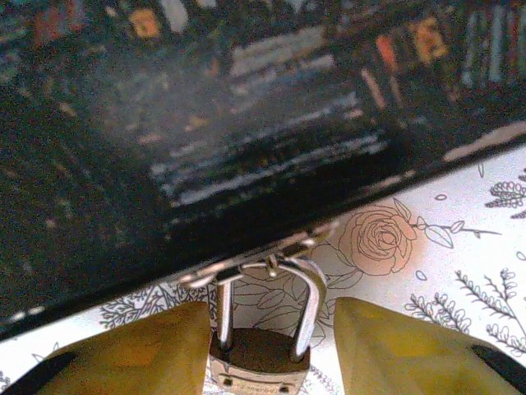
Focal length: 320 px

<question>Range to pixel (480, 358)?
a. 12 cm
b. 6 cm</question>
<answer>b</answer>
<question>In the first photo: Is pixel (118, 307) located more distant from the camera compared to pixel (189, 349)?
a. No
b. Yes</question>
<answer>b</answer>
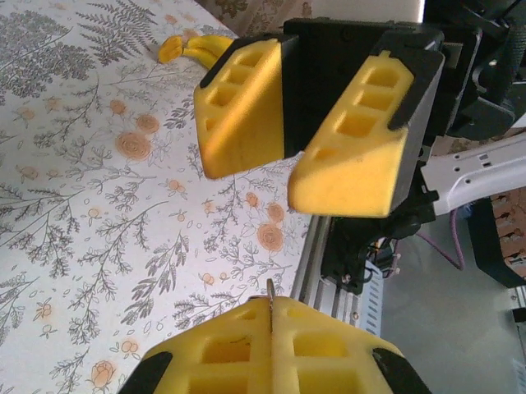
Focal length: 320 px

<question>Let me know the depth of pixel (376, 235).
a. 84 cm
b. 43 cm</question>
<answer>b</answer>
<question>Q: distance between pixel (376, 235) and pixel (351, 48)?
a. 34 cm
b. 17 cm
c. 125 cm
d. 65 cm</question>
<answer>a</answer>
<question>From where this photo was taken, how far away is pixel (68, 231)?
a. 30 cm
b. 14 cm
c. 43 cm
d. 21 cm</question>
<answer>a</answer>
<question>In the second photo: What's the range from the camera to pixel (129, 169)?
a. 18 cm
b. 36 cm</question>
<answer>b</answer>
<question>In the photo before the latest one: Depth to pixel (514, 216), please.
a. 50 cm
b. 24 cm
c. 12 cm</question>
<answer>c</answer>
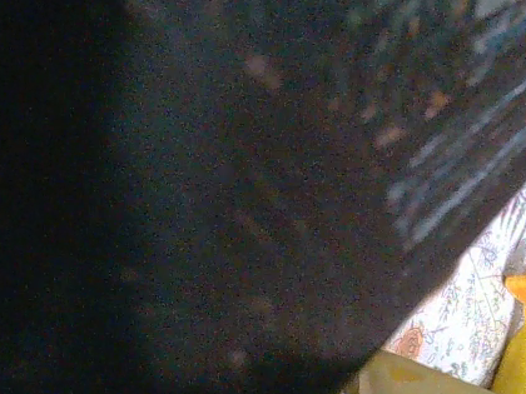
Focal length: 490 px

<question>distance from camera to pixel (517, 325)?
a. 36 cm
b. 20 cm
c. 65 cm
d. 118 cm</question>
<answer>a</answer>
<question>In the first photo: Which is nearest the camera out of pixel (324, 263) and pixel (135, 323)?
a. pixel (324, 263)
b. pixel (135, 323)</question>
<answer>b</answer>
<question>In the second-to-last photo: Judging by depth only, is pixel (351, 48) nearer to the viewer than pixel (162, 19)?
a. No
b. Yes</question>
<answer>b</answer>
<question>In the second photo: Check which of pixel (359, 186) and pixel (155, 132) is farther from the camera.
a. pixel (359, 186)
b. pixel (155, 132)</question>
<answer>b</answer>
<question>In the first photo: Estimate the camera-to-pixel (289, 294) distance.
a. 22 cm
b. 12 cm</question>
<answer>b</answer>
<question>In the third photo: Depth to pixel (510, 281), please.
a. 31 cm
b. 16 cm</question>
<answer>a</answer>
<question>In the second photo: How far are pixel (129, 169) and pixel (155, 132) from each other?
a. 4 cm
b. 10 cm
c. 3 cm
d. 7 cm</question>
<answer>d</answer>
